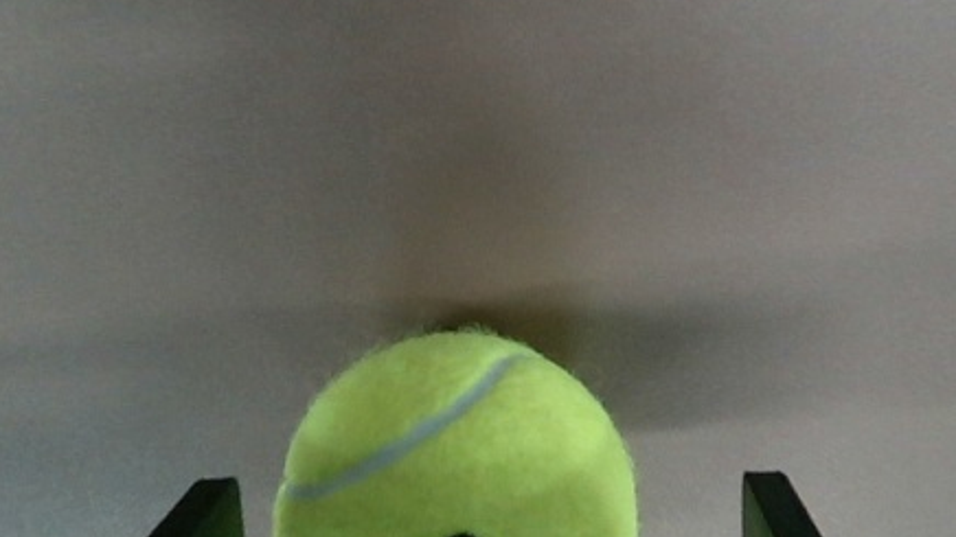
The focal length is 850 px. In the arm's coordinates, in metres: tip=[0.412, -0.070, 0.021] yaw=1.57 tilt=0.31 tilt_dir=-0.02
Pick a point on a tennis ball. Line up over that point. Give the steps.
Tennis ball: pixel (459, 496)
Spot straight below the gripper: (493, 489)
Offset right in the picture ≈ -0.003 m
Offset up in the picture ≈ 0.023 m
Picture right, in the arm's axes = (cos(yaw), sin(yaw)) = (cos(1.57), sin(1.57)) = (0.001, 1.000)
Picture up, in the arm's axes = (-sin(yaw), cos(yaw)) = (-1.000, 0.001)
Move = offset right · picture right + offset up · picture up = -0.003 · (0.001, 1.000) + 0.023 · (-1.000, 0.001) = (-0.023, -0.003) m
Goal = tip + move = (0.412, -0.070) + (-0.023, -0.003) = (0.389, -0.073) m
Distance to move = √((-0.023)² + (-0.003)²) = 0.023 m
Already lined up (within 0.02 m)? 0.023 ≥ 0.02, so no
